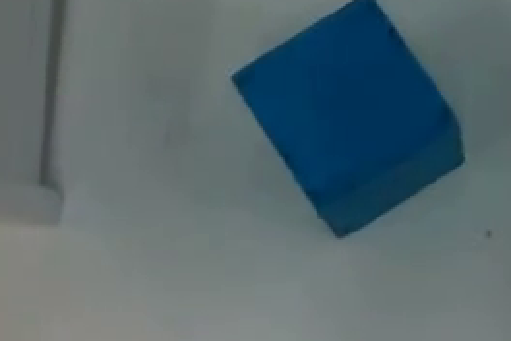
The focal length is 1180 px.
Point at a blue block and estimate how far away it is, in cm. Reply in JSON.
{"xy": [349, 111], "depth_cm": 33.9}
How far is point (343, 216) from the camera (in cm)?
35.8
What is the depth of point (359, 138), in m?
0.337
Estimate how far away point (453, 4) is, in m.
0.397
